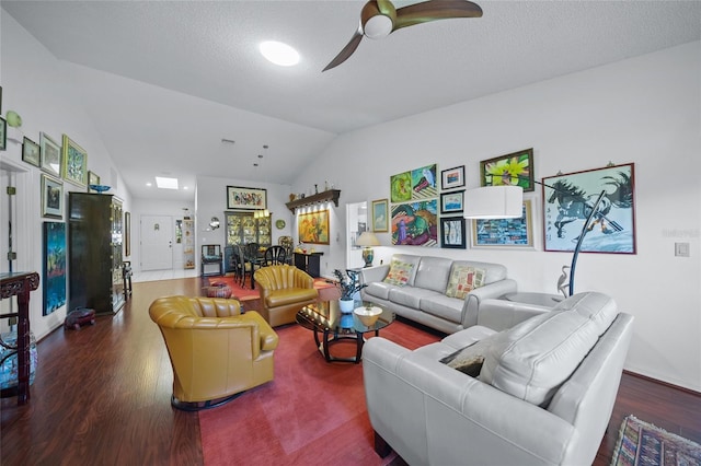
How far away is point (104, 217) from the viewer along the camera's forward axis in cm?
388

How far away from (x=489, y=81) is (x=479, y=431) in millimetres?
3491

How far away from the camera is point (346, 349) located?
2732 mm

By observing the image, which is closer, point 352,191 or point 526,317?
point 526,317

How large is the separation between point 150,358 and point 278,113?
4.11 metres

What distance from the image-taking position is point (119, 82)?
382 centimetres

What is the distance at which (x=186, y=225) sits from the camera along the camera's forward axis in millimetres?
9320

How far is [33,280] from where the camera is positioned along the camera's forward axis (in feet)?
6.63

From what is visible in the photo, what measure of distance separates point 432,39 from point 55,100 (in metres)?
4.90

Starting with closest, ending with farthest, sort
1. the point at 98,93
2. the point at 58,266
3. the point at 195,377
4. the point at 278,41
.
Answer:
the point at 195,377 → the point at 278,41 → the point at 58,266 → the point at 98,93

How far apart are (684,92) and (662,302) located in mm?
1810

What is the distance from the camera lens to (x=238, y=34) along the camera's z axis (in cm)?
249

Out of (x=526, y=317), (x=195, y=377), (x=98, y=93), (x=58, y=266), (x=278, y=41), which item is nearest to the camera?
(x=195, y=377)

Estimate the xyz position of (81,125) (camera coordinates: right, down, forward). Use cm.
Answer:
(-455, -183, 417)

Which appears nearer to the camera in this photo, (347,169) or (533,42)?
(533,42)

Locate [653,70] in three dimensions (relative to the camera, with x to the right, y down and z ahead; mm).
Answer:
(2713, -1457, 2207)

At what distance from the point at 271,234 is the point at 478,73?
719cm

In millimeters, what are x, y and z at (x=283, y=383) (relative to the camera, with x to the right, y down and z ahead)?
(-587, 1313, 2148)

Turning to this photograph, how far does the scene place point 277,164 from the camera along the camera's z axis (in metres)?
7.24

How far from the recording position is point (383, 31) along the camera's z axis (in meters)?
1.64

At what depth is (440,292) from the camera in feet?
11.1

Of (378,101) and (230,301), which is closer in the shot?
(230,301)

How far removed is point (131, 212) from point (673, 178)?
1205 cm
